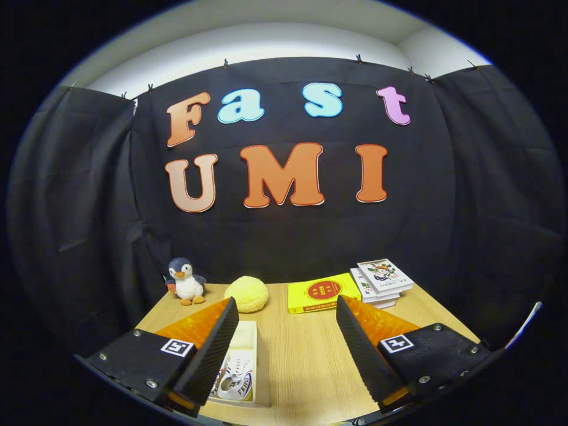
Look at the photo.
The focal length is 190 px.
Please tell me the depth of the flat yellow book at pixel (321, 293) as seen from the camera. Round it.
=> Around 63 centimetres.
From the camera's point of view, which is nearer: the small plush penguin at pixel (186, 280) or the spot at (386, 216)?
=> The small plush penguin at pixel (186, 280).
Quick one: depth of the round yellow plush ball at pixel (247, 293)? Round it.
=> Around 60 centimetres.
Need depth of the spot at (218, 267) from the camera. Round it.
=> Around 94 centimetres.
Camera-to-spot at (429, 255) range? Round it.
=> Around 84 centimetres.
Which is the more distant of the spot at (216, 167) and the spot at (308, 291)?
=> The spot at (216, 167).
